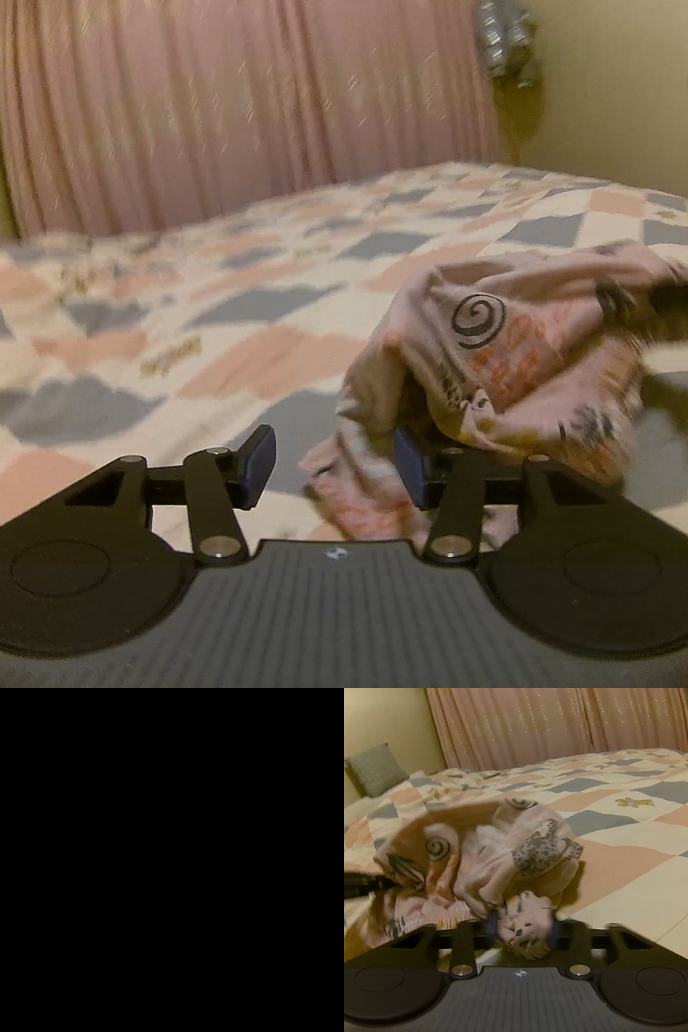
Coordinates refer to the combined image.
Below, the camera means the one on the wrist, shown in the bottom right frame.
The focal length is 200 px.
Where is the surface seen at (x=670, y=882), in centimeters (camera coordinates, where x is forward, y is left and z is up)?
(14.5, -14.6, -2.0)

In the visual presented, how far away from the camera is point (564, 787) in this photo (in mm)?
555

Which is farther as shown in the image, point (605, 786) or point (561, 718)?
point (561, 718)

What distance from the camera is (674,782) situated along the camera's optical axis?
36.4 cm

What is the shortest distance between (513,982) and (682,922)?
0.150 metres

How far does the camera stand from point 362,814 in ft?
2.793

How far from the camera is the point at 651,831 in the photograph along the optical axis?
24.6 centimetres

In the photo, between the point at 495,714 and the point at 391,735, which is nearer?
the point at 391,735

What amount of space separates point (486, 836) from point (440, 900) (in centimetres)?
7.0

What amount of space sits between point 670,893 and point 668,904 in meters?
0.013

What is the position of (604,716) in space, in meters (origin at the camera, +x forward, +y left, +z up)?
(1.238, -0.735, 1.234)

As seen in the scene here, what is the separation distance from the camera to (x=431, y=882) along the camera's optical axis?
0.577 ft

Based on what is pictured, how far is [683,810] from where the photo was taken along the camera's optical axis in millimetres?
273

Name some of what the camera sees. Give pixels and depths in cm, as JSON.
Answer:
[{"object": "grey cushion", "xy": [375, 767], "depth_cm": 98.5}]

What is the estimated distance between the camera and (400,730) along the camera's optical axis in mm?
1281

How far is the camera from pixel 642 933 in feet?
0.400

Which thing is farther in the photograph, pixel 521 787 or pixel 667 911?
pixel 521 787

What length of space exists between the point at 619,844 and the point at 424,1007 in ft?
0.819
